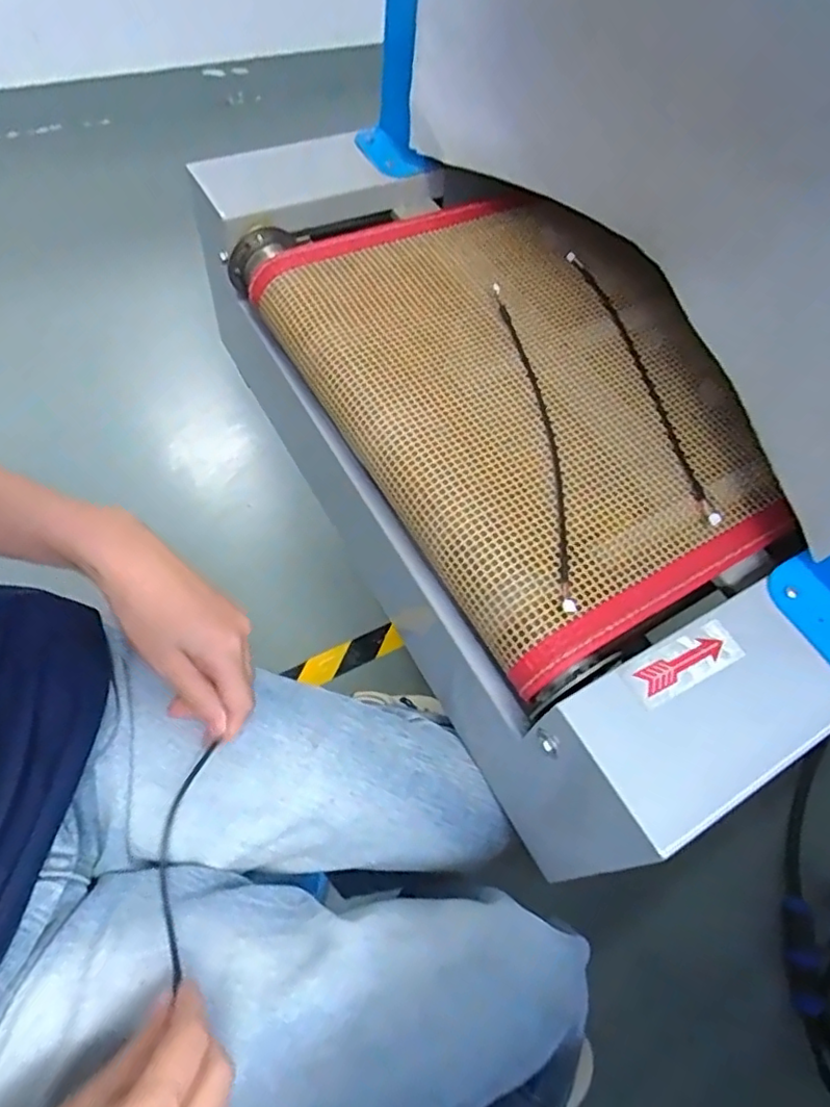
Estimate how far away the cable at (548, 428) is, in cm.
43.9
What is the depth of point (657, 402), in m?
0.475
